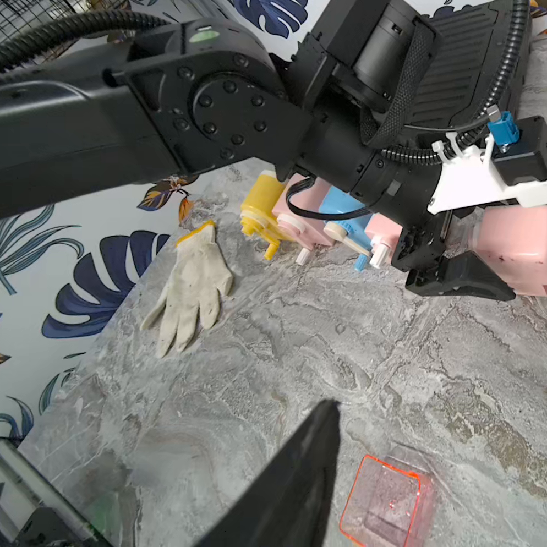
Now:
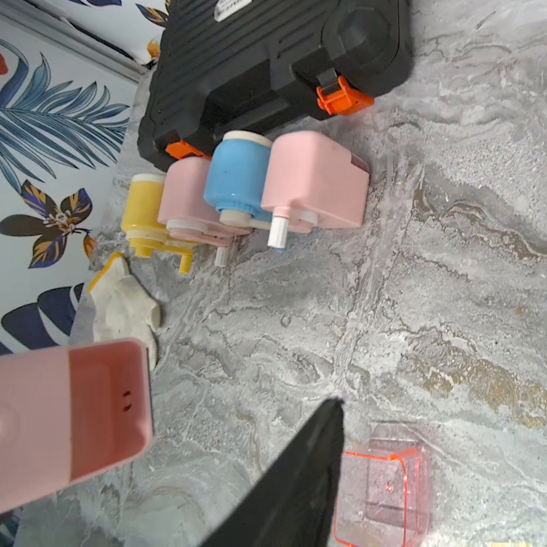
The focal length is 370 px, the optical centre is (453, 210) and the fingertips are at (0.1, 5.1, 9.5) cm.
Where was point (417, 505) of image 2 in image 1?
[414, 529]
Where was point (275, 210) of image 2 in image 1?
[379, 238]
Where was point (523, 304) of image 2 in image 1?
out of view
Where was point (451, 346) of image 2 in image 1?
[480, 400]
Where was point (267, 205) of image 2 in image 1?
[370, 231]
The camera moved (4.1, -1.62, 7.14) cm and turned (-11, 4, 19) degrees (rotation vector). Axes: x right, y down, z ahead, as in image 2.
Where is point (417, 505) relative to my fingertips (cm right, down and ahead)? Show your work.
In image 1: (414, 529)
Lens distortion: small
Corrected for the turn = (414, 529) rotated by (11, -4, -19) degrees = (477, 423)
Parallax in y = 423 - 505 = -82 px
Pixels from centre = 423 - 210 = 213 px
Depth = (focal length · move down - pixels from centre · move ahead) / parallax = (370 · (-1.62) - 213 · 7.14) / (-82) = (-599.4 - 1520.82) / (-82) = -2120.22 / (-82) = 25.9 cm
Right of the camera ≈ -2.5 cm
Down from the camera ≈ 19.3 cm
Offset = (right, down, depth) - fingertips = (-2.5, 19.3, 25.9) - (0.1, 5.1, 9.5) = (-2.6, 14.2, 16.4) cm
Would closing now pinch that exact spot? no
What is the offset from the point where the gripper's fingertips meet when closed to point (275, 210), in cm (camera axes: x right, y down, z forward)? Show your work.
In image 1: (379, 238)
Lens distortion: small
Corrected for the turn = (379, 238) rotated by (11, -4, -19) degrees = (354, 195)
Parallax in x = 354 - 275 = 79 px
Pixels from centre = 354 - 453 = -99 px
Depth = (focal length · move right - pixels from centre · move ahead) / parallax = (370 · 4.1 - (-99) · 7.14) / 79 = (1517 - (-706.86)) / 79 = 2223.86 / 79 = 28.2 cm
Right of the camera = (x - centre x) · depth / focal length = (275 - 453) · 28.2 / 370 = -13.6 cm
Down from the camera = (y - centre y) · depth / focal length = (210 - 210) · 28.2 / 370 = 0.0 cm
Offset = (right, down, depth) - fingertips = (-13.6, 0.0, 28.2) - (0.1, 5.1, 9.5) = (-13.7, -5.1, 18.7) cm
Would closing now pinch that exact spot? no
